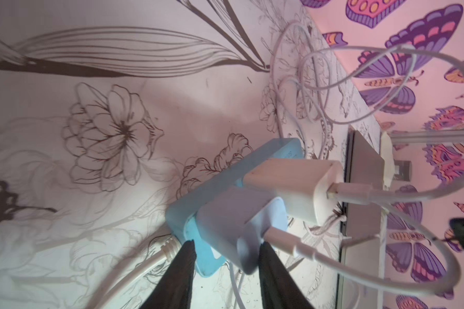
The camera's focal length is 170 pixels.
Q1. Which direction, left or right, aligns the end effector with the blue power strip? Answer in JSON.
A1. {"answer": "left"}

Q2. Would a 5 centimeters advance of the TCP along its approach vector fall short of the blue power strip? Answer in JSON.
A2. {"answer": false}

